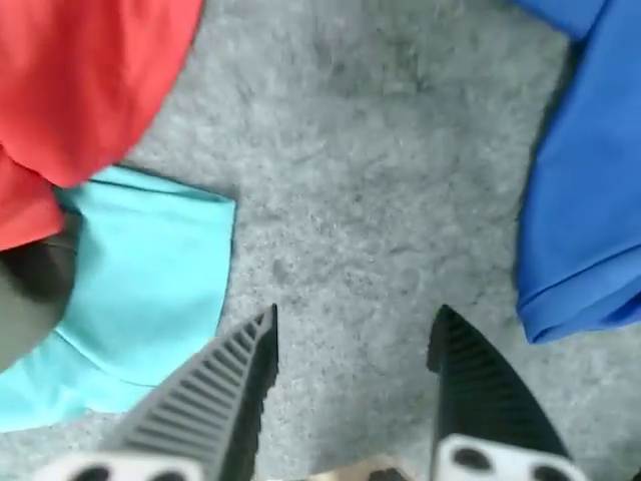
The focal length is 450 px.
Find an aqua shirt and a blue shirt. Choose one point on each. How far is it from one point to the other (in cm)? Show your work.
Aqua shirt: at (131, 302), depth ≈ 21.5 cm
Blue shirt: at (581, 200), depth ≈ 21.0 cm
Offset across the image ≈ 21.5 cm
Depth offset = 21.5 - 21.0 = 0.5 cm
Total distance = √(offset across the image² + depth offset²) = √(21.5² + 0.5²) = 21.5 cm
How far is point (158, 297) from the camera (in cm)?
21.4
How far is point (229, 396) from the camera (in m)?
0.09
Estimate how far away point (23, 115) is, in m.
0.14
